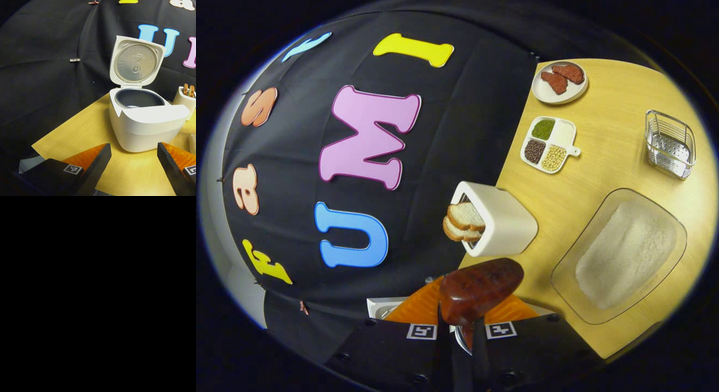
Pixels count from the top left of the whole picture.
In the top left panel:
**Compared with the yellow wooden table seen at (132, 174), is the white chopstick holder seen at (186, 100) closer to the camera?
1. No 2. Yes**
1. No

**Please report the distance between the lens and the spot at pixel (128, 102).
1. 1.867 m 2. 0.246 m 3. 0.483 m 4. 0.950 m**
3. 0.483 m

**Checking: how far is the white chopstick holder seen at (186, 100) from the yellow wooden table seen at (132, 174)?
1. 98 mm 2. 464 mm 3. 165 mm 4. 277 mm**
2. 464 mm

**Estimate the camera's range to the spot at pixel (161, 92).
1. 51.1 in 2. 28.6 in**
2. 28.6 in

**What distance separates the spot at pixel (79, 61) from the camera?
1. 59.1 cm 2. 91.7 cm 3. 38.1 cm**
2. 91.7 cm

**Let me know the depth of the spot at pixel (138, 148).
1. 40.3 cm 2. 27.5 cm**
2. 27.5 cm

